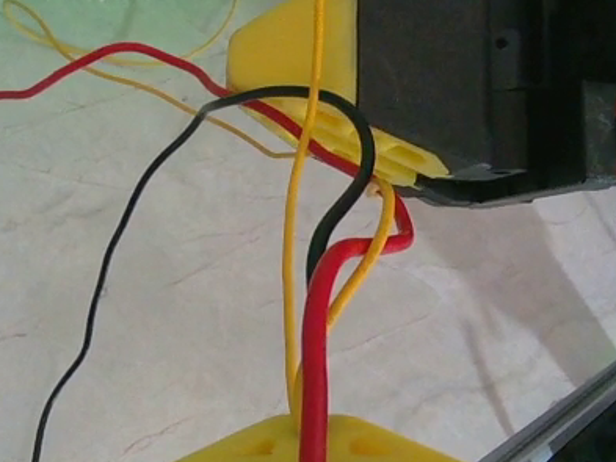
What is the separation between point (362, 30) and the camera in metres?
0.140

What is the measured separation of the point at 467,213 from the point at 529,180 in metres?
0.285

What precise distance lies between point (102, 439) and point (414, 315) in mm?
196

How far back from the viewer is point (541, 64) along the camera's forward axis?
5.81 inches

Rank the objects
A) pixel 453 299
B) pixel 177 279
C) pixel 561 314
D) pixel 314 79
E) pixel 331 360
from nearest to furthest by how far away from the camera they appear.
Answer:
pixel 314 79 → pixel 177 279 → pixel 331 360 → pixel 453 299 → pixel 561 314

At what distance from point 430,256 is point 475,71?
0.270m

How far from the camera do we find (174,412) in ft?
0.930

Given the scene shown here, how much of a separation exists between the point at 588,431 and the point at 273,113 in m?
0.377

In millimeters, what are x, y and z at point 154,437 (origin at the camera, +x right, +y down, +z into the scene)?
(-68, 92, 275)

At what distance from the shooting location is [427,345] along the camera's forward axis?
378 mm

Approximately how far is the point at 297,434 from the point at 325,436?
1.1cm

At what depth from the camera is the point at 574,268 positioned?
48.6 centimetres

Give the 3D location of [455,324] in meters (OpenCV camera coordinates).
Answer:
(0.095, 0.060, 0.396)

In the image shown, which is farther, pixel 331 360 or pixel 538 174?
pixel 331 360

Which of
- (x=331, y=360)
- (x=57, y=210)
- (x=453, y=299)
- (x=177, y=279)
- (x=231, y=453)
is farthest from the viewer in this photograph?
(x=453, y=299)

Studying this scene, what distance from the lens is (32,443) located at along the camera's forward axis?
0.249 m

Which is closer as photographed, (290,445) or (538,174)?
(290,445)

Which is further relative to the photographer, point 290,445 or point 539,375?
point 539,375

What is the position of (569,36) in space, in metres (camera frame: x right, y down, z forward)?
(0.062, -0.046, 0.143)

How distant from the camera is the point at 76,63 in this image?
0.307 m

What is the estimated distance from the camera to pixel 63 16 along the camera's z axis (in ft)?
1.023

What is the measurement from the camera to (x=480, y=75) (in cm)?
14.1

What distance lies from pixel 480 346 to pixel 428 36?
0.300m
